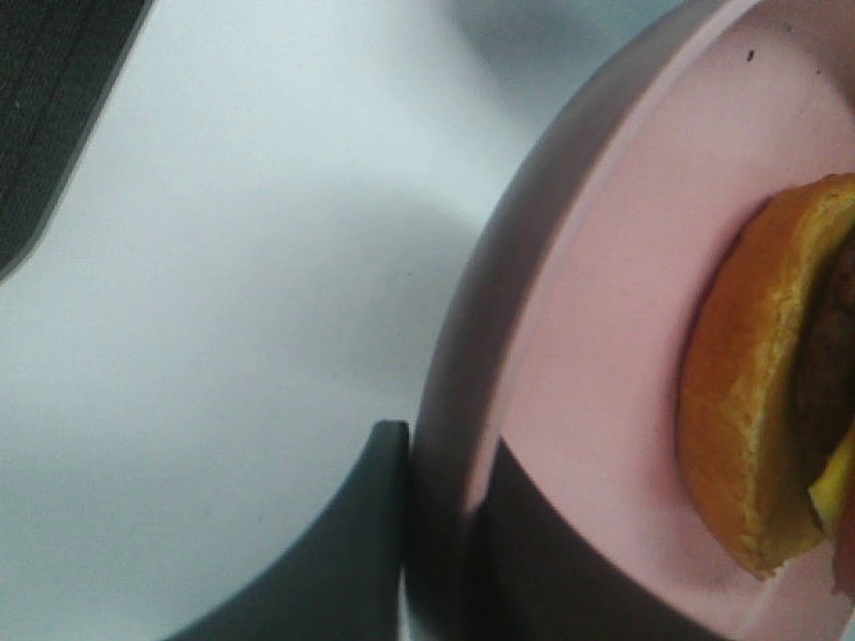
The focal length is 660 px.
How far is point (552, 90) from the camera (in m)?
0.35
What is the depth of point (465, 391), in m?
0.09
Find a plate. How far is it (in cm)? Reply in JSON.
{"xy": [601, 334], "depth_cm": 14.8}
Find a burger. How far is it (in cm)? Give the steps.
Pixel: (750, 402)
Opposite edges: (765, 204), (765, 578)
Span in pixels = 578 - 204 = 374 px
Actual span ≈ 9.2 cm
Distance from the camera = focal length · actual span / span in pixels = 660 · 9.2 / 374 = 16.2 cm
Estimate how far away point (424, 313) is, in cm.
32.2
